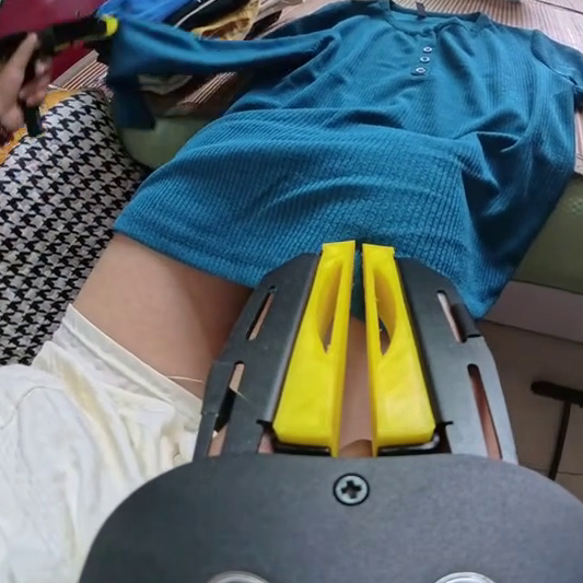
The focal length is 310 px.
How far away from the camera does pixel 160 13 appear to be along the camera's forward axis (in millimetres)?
333

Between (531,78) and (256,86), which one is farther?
(256,86)

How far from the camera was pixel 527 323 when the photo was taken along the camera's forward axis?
0.500 metres

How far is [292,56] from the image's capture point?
1.196 ft

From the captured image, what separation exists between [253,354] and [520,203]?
269mm

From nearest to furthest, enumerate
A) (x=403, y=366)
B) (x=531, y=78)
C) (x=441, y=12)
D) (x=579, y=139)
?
1. (x=403, y=366)
2. (x=579, y=139)
3. (x=531, y=78)
4. (x=441, y=12)

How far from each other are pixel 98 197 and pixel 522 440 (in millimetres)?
947

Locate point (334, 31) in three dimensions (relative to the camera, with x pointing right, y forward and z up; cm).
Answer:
(4.5, 37.1, 40.7)

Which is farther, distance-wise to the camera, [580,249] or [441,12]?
[441,12]

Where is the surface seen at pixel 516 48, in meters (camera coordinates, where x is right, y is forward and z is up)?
(0.322, 0.279, 0.368)

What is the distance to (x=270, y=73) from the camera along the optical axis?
39.0cm

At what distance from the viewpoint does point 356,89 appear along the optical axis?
32.5cm

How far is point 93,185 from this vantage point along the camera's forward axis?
1.586 feet

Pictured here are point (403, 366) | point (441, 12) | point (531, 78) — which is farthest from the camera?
point (441, 12)

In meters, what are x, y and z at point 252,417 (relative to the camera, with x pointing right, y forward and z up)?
(-0.010, 0.068, -0.028)

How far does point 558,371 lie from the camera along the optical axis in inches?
18.96

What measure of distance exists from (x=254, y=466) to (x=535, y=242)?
33.3 cm

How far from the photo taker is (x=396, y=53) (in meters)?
0.340

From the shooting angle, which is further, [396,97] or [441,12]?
[441,12]

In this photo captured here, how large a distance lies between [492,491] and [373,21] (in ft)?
2.064

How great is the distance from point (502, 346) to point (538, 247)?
40.2cm

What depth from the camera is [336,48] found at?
361 mm

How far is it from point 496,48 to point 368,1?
0.884ft
